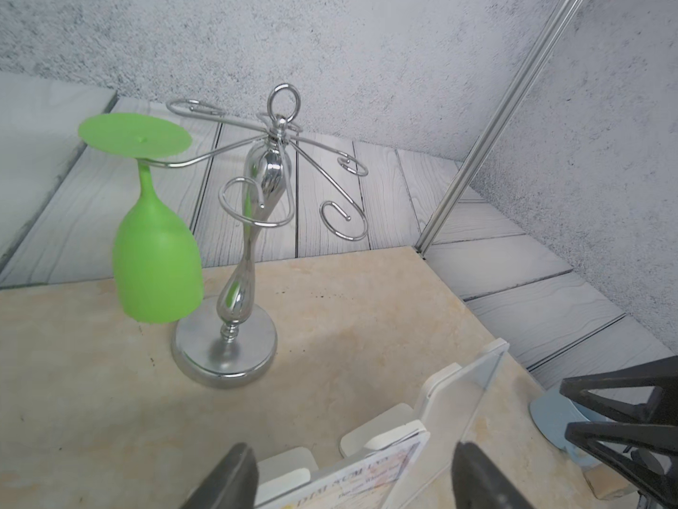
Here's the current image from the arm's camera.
How far does the camera sit from the chrome stand @ <225, 361>? -> roughly 0.430 m
What's the z-distance of the counter @ <4, 389> from the camera? -> roughly 0.337 m
i need the depth for point <43, 32> -> roughly 0.320 m
Now determine: point <204, 476> or point <618, 147>, which is farther from the camera? -> point <618, 147>
